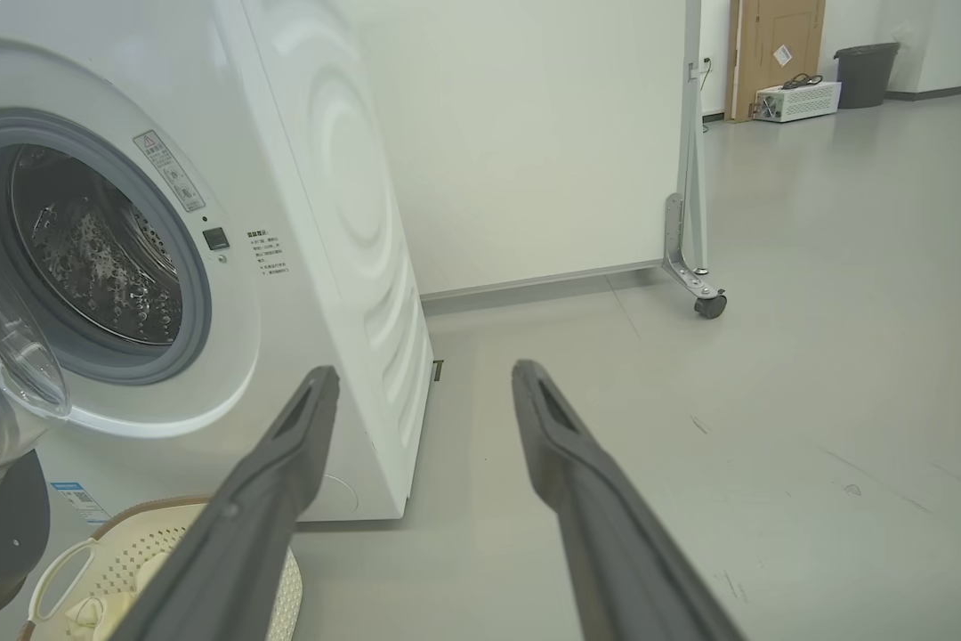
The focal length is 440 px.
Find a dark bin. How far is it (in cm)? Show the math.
Location: (865, 60)
Opposite edges: (837, 78), (890, 73)
Size in pixels = sqrt((890 - 837)**2 + (78 - 73)**2) = 53 px
Physical size ~ 27.5 cm
Depth = focal length * physical size / size in pixels = 440 * 27.5 / 53 = 228.3 cm
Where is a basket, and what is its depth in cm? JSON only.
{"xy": [145, 531], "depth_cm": 59.7}
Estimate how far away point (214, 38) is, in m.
0.339
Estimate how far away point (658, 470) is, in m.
0.633
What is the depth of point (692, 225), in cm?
101.2
